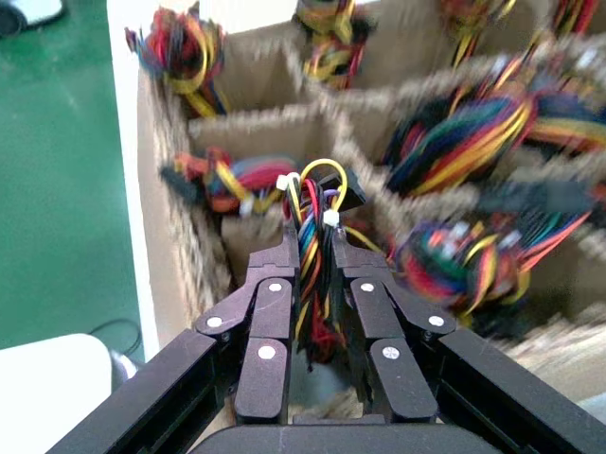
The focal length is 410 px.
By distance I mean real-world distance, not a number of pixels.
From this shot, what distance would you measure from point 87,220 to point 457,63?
47.17 inches

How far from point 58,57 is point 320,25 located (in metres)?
1.824

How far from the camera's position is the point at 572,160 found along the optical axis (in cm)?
23.2

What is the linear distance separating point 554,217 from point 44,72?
193.0cm

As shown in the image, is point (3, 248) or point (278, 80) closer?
point (278, 80)

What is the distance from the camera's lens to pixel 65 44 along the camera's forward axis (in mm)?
1706

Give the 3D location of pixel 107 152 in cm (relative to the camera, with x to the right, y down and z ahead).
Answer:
(-66.7, -25.3, 137.7)

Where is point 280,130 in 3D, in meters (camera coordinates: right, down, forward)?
(-0.014, -0.061, 0.262)

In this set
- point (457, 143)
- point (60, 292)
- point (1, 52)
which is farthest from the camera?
point (1, 52)

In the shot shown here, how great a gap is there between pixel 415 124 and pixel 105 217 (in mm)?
1182

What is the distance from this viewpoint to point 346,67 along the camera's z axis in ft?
0.920

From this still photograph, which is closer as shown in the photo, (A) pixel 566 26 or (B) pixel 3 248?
(A) pixel 566 26

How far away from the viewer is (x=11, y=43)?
68.17 inches

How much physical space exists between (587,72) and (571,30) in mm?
93

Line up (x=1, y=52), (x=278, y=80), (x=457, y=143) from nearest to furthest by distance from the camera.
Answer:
(x=457, y=143) → (x=278, y=80) → (x=1, y=52)

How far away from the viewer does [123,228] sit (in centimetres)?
121.8

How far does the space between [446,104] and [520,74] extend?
0.044 m

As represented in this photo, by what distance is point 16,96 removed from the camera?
1547 mm

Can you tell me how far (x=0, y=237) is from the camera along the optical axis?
121.0 centimetres

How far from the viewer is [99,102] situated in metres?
1.511

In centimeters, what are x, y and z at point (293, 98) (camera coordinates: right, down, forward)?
(-0.8, -9.2, 29.8)

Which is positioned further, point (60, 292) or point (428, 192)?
point (60, 292)

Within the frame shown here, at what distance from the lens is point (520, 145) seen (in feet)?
0.776
